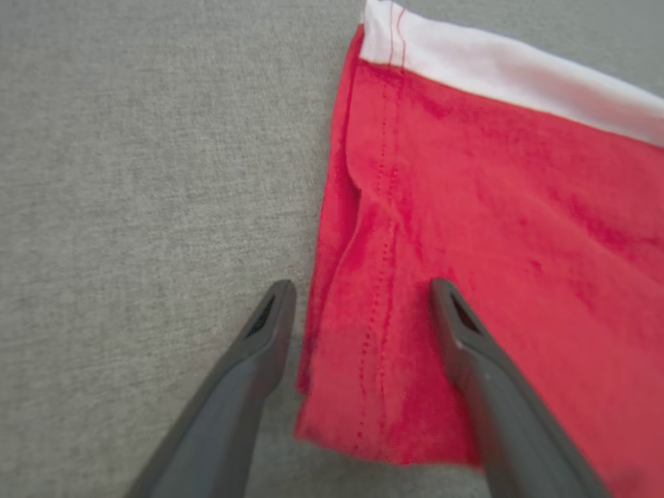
[request] Q: distance between the point at x=388, y=278 and the point at x=478, y=153?
(a) 0.063m
(b) 0.033m
[reply] a
[request] How far into the scene is the point at x=493, y=174, counting from the camera?
(a) 0.121m
(b) 0.083m
(c) 0.057m
[reply] a
[request] I want the one farther from the camera, the point at x=478, y=153 or the point at x=93, y=422.
(a) the point at x=478, y=153
(b) the point at x=93, y=422
[reply] a
